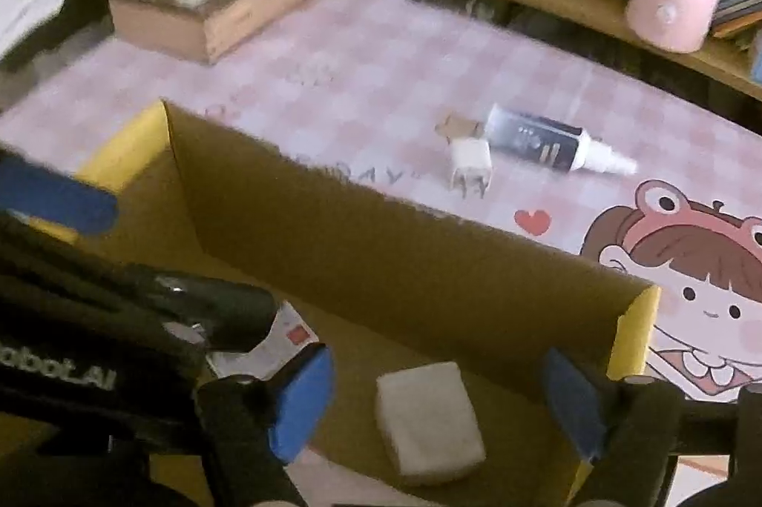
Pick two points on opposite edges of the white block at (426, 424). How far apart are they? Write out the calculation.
Actual size ≈ 4.4 cm
Opposite edges: (383, 436), (474, 412)
Size in the image = √((474 − 383)² + (436 − 412)²) = 94 px
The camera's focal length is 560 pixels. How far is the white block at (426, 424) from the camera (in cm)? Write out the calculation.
Depth = focal length × actual size ÷ size in the image = 560 × 4.4 ÷ 94 = 26.2 cm
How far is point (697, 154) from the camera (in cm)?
45.3
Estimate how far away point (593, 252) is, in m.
0.364
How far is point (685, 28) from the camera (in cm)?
47.1
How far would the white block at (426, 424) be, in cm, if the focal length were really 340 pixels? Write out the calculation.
Depth = focal length × actual size ÷ size in the image = 340 × 4.4 ÷ 94 = 15.9 cm
